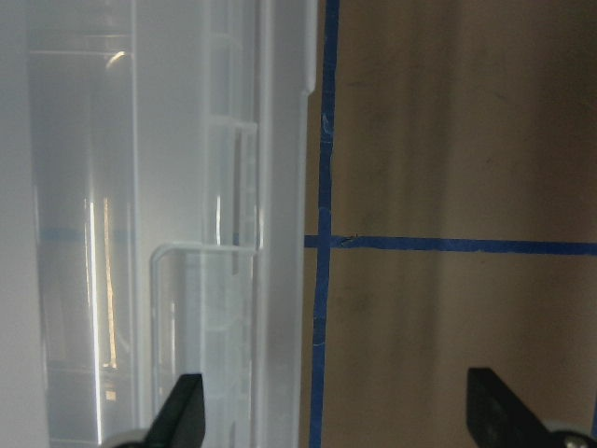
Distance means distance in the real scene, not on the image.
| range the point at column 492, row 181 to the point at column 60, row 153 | 12.9in. |
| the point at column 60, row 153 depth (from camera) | 12.8in. |
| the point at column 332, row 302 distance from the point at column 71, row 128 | 9.3in. |
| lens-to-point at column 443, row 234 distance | 13.2in. |
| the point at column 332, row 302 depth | 13.4in. |
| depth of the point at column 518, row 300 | 13.5in. |
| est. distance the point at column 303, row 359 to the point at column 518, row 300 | 6.9in. |
